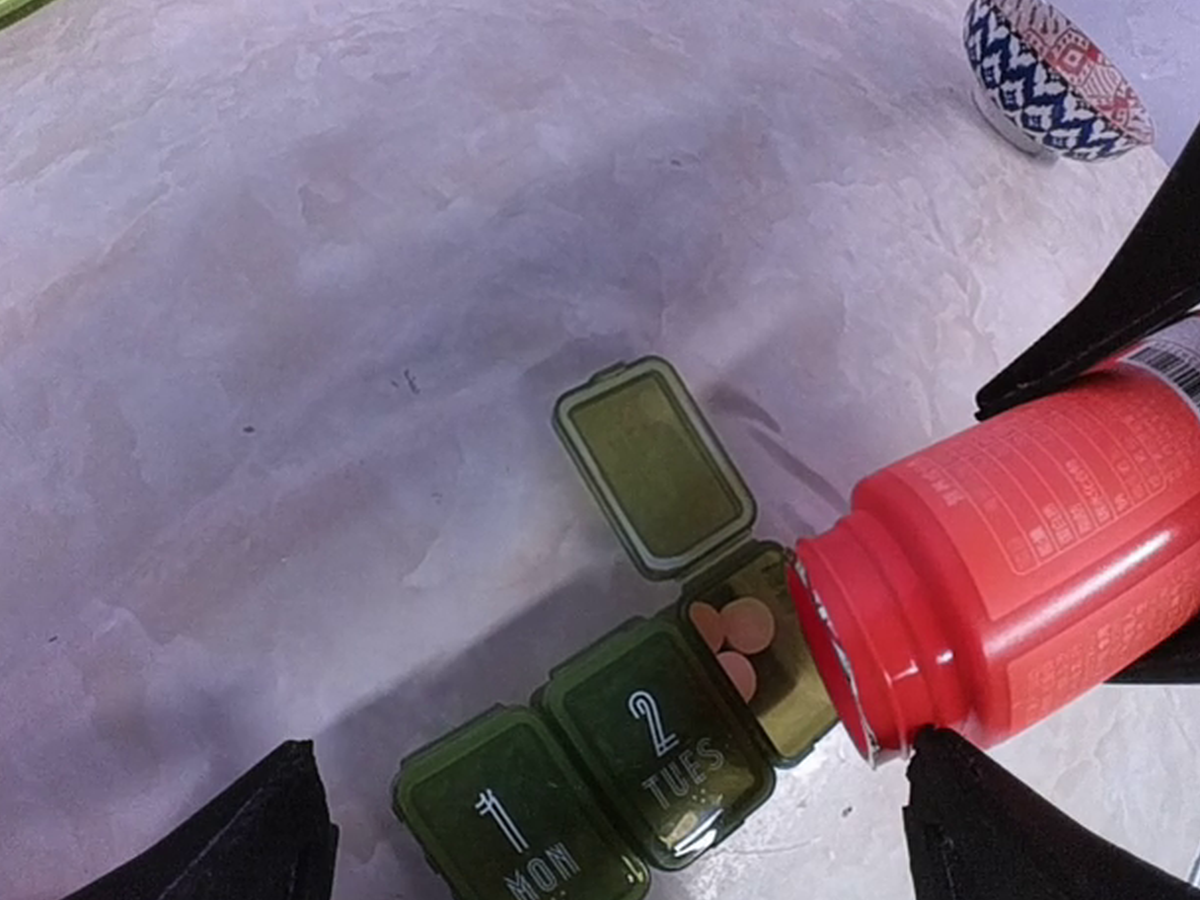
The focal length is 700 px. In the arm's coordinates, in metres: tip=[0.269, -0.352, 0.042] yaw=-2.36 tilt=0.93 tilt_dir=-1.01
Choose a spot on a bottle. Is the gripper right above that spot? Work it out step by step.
Bottle: pixel (1011, 563)
Spot straight below the gripper: (595, 779)
Offset right in the image ≈ 0.046 m
Offset up in the image ≈ 0.025 m
Image right, in the arm's axes = (cos(yaw), sin(yaw)) = (cos(-2.36), sin(-2.36)) = (-0.710, -0.704)
Image up, in the arm's axes = (-sin(yaw), cos(yaw)) = (0.704, -0.710)
Move = offset right × image right + offset up × image up = 0.046 × (-0.710, -0.704) + 0.025 × (0.704, -0.710) = (-0.015, -0.050) m
Target = tip + move = (0.269, -0.352) + (-0.015, -0.050) = (0.254, -0.402) m
Distance to move = √((-0.015)² + (-0.050)²) = 0.052 m
Lined up (within 0.02 m)? 0.052 ≥ 0.02, so no
